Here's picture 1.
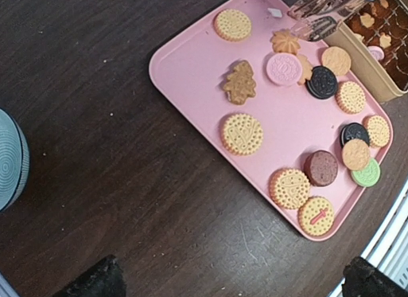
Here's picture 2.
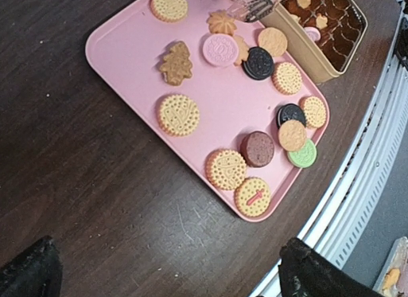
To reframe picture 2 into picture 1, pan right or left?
left
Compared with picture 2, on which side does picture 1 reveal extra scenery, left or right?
left
